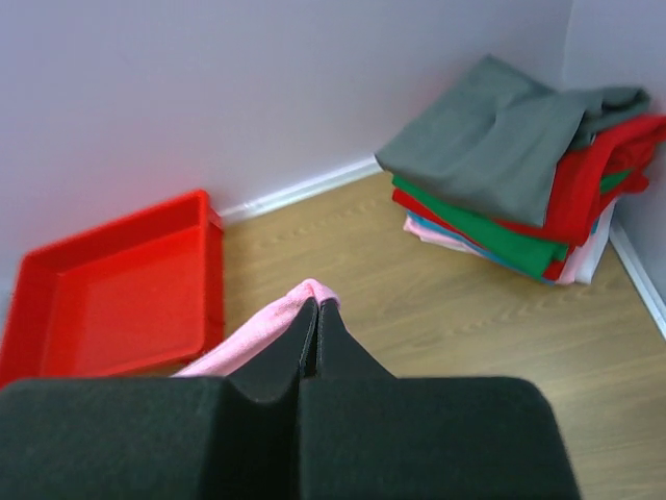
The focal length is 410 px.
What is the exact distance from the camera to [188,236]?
775mm

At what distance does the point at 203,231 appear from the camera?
671mm

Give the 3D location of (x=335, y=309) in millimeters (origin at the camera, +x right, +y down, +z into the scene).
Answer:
(0, 18, 131)

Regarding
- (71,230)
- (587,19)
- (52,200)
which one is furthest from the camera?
(71,230)

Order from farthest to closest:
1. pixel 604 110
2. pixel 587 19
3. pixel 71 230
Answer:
pixel 71 230, pixel 587 19, pixel 604 110

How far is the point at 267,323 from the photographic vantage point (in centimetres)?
15.9

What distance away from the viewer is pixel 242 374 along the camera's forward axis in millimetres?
82

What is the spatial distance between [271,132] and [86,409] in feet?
2.074

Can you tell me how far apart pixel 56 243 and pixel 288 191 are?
0.465m

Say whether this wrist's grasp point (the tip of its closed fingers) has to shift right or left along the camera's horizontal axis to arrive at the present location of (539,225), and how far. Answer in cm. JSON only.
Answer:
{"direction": "right", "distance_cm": 20.4}

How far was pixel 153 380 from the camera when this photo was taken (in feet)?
0.114

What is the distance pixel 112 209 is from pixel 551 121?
27.58 inches

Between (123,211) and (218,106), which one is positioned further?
(123,211)

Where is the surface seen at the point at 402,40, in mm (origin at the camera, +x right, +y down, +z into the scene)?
(86, -274, 524)

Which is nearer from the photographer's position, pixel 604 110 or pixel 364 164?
pixel 604 110

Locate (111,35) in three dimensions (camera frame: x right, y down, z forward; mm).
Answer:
(-257, -248, 463)

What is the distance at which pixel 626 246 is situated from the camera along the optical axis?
526 mm

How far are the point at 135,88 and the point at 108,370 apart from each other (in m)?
0.424

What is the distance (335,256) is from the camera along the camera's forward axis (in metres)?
0.656

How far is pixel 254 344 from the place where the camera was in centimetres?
16.1

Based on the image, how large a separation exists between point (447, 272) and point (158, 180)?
0.492 m

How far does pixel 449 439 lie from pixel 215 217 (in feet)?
2.412

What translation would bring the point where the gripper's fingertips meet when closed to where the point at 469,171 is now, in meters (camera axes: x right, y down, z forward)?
(0.148, -0.105, 0.284)

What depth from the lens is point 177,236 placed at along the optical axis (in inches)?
30.81

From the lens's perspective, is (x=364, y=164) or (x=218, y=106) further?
(x=364, y=164)

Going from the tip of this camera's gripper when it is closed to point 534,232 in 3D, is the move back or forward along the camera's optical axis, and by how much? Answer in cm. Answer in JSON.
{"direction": "forward", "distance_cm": 28.6}

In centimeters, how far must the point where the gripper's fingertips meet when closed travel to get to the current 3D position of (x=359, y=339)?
45.3
